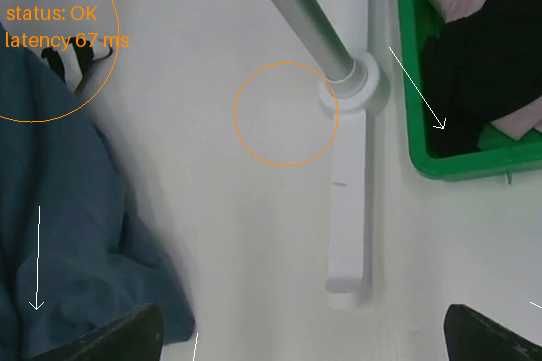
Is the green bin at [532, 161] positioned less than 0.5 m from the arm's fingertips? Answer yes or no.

Yes

